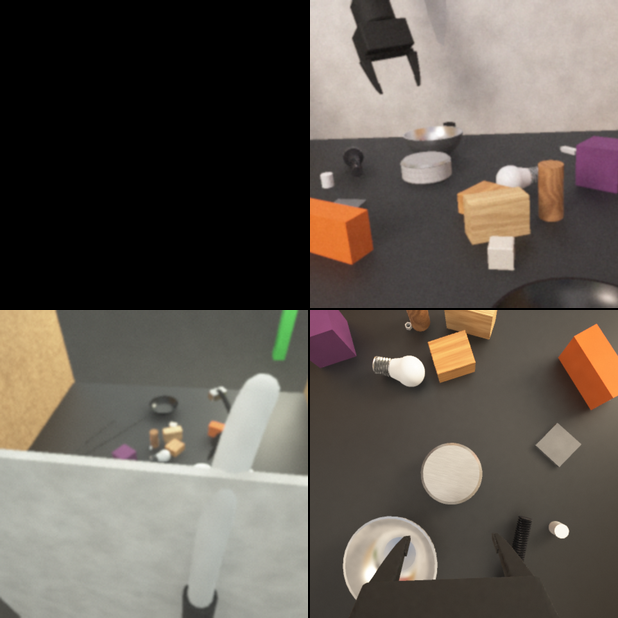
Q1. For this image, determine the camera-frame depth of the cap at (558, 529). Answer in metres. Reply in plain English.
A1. The z-distance from the camera to the cap at (558, 529) is 0.299 metres.

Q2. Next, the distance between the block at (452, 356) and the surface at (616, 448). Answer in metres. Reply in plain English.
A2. The distance of the block at (452, 356) from the surface at (616, 448) is about 0.275 metres.

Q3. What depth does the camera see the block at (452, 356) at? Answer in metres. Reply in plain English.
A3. From the viewpoint of this photo, the block at (452, 356) is 0.311 metres away.

